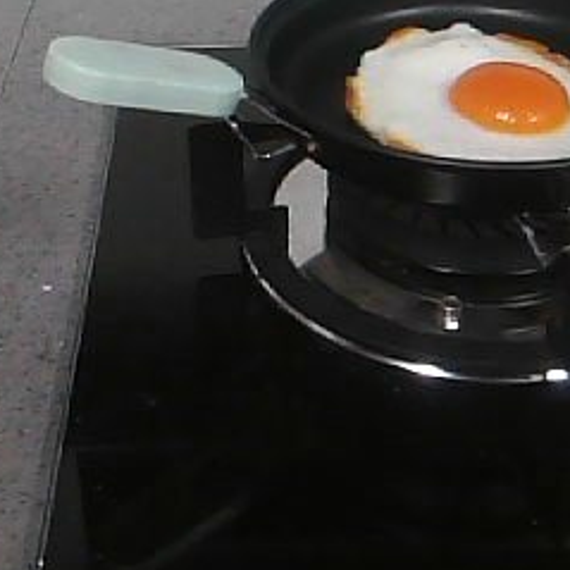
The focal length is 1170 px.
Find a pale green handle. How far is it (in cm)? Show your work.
Position in the image: (132, 75)
Edge pixels: (43, 64), (244, 90)
Size in the image = sqrt((244 - 43)^2 + (90 - 64)^2) = 203 px
Physical size ≈ 6.2 cm
Distance from the camera = focal length * physical size / size in the image = 1170 * 6.2 / 203 = 35.7 cm
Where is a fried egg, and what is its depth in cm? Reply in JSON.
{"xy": [456, 91], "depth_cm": 41.6}
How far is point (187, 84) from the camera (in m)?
0.353
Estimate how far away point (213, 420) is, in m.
0.383
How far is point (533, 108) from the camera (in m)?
0.402
